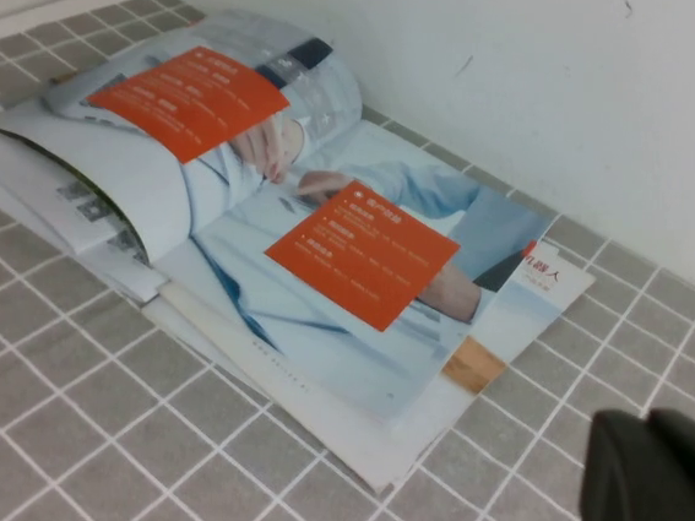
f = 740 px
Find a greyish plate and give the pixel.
I can't see the greyish plate here.
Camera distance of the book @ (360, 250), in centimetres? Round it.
Around 57 cm
